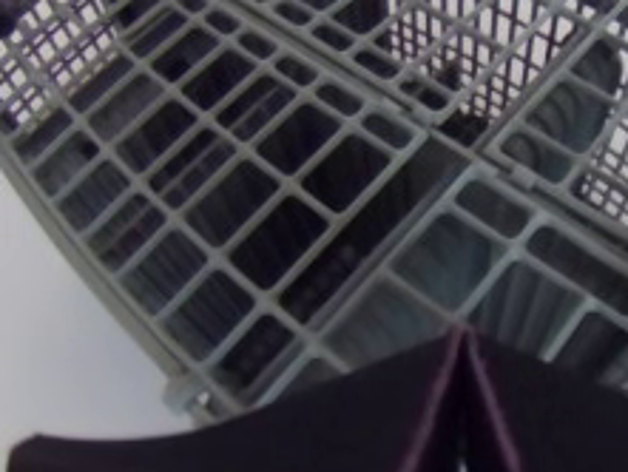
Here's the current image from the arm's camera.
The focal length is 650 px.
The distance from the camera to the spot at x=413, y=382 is seven centimetres.
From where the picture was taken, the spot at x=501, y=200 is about twelve centimetres away.
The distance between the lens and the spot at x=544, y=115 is twelve centimetres.
